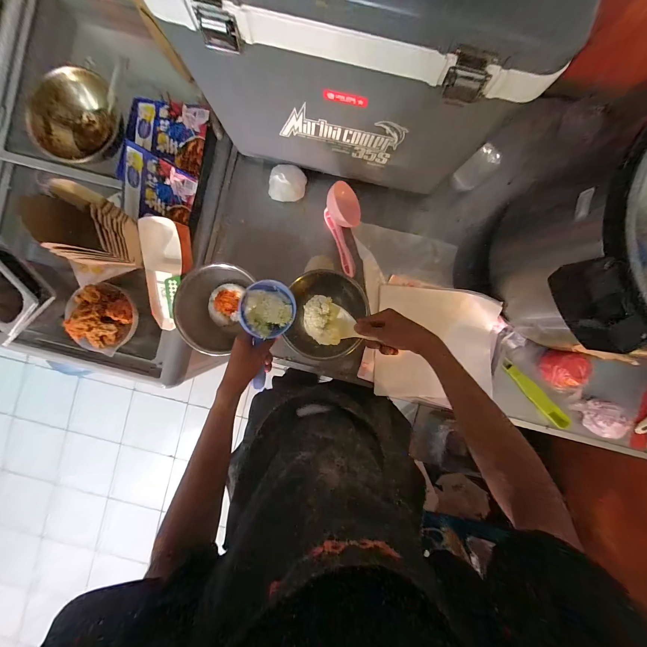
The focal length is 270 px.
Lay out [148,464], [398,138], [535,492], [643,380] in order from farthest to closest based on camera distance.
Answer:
[148,464], [643,380], [398,138], [535,492]

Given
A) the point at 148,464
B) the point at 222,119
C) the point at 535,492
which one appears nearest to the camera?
the point at 535,492

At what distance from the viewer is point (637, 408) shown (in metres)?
0.663

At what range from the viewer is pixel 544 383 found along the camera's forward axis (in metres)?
0.665

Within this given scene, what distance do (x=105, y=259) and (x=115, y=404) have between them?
1386 mm

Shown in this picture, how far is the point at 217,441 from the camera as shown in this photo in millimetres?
446

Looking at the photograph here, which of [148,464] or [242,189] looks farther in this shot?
[148,464]

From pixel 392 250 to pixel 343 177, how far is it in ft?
0.659

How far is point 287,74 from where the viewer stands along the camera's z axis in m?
0.439

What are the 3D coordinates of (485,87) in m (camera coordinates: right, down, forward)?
(0.193, -0.280, 0.324)

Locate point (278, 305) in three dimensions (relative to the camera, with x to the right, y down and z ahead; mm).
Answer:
(-79, -31, 478)

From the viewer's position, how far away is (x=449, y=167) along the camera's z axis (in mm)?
616

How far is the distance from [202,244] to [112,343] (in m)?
0.323

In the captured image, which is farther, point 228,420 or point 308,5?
point 228,420

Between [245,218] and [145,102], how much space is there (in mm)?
301

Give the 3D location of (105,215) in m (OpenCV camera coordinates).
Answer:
(-0.396, -0.195, 0.495)

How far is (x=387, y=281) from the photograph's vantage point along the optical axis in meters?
0.628

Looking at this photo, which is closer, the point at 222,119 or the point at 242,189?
the point at 222,119

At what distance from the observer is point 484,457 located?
40.2cm

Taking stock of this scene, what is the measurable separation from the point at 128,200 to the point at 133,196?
0.049 ft

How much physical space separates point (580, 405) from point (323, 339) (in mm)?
634

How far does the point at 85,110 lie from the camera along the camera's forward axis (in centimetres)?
61.6

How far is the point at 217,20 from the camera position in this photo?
31.4 centimetres
